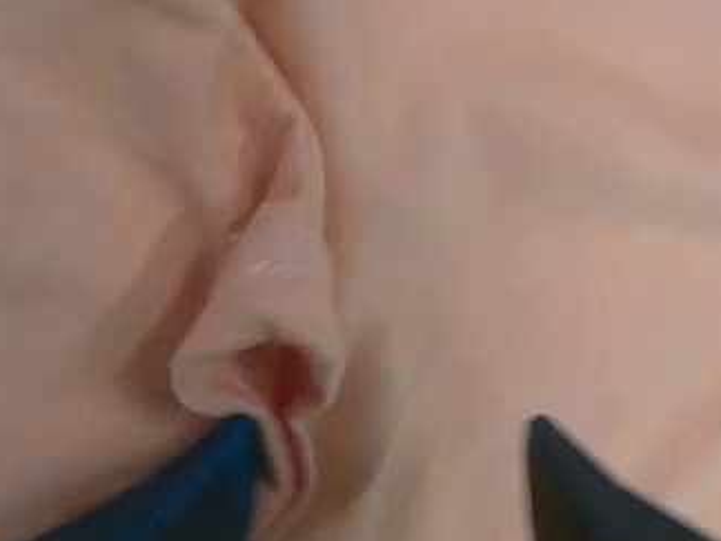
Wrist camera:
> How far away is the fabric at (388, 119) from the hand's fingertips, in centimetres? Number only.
5.6
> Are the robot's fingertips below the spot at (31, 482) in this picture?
no
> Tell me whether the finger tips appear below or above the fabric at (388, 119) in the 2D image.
below
